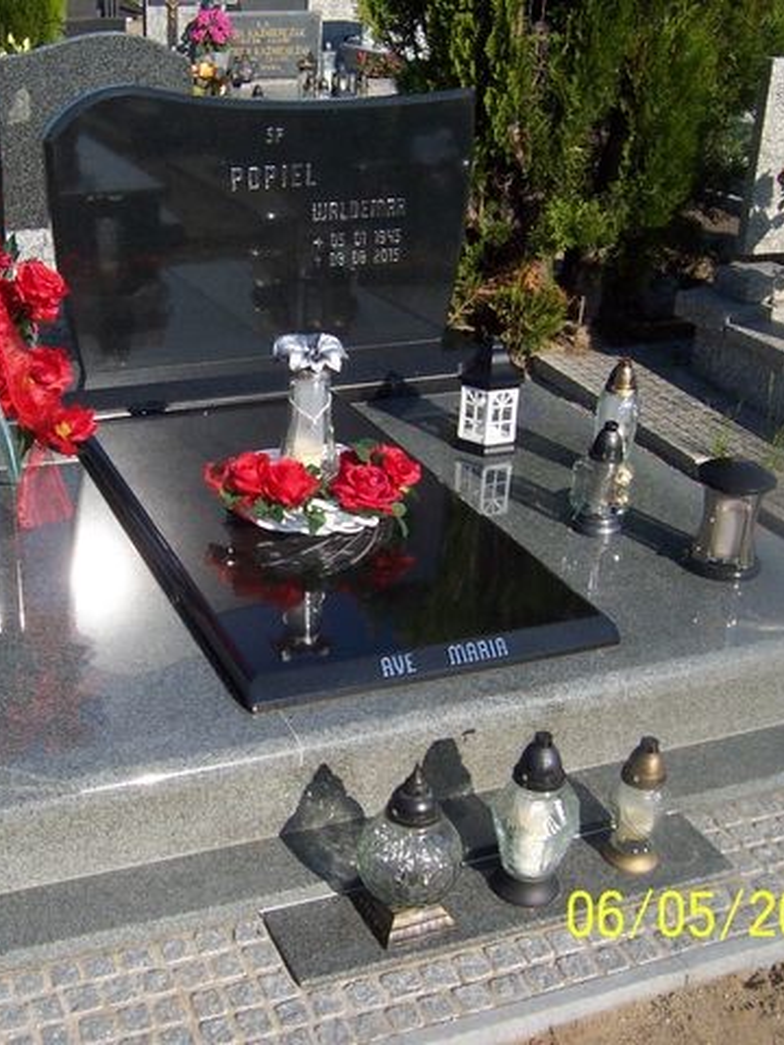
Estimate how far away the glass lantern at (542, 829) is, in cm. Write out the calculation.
Endpoints: (537, 732), (536, 907)
True size: about 27.6 cm
Size in the image = sqrt((537 - 536)^2 + (907 - 732)^2) = 175 px
Focal length: about 1330 px
Distance from the camera = focal length * true size / size in the image = 1330 * 27.6 / 175 = 209.8 cm
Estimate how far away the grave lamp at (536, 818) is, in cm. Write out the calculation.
Endpoints: (537, 732), (536, 907)
True size: about 27.6 cm
Size in the image = sqrt((537 - 536)^2 + (907 - 732)^2) = 175 px
Distance from the camera = focal length * true size / size in the image = 1330 * 27.6 / 175 = 209.8 cm
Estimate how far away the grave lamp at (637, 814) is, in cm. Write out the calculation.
Endpoints: (644, 736), (630, 874)
True size: about 22.4 cm
Size in the image = sqrt((644 - 630)^2 + (874 - 736)^2) = 139 px
Distance from the camera = focal length * true size / size in the image = 1330 * 22.4 / 139 = 214.3 cm
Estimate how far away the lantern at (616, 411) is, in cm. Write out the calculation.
Endpoints: (624, 357), (630, 456)
True size: about 23.7 cm
Size in the image = sqrt((630 - 624)^2 + (456 - 357)^2) = 99 px
Distance from the camera = focal length * true size / size in the image = 1330 * 23.7 / 99 = 318.4 cm
